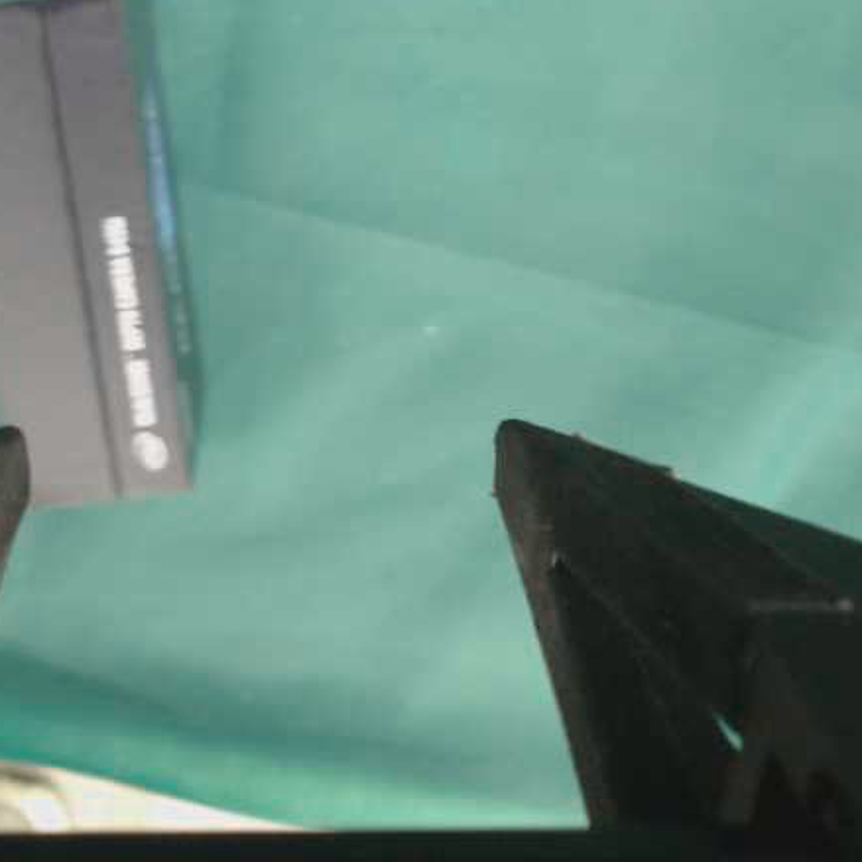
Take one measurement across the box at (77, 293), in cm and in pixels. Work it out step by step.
Physical span ≈ 14.1 cm
Edges: (33, 1), (108, 499)
Span in pixels = √((108 − 33)² + (499 − 1)²) = 504 px
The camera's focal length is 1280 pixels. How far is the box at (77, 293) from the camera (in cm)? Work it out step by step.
Depth = focal length × physical span ÷ span in pixels = 1280 × 14.1 ÷ 504 = 35.8 cm
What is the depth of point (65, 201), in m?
0.352
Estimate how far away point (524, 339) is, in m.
0.460
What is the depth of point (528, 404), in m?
0.468
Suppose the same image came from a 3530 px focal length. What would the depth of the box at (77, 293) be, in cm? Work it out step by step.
Depth = focal length × physical span ÷ span in pixels = 3530 × 14.1 ÷ 504 = 98.8 cm
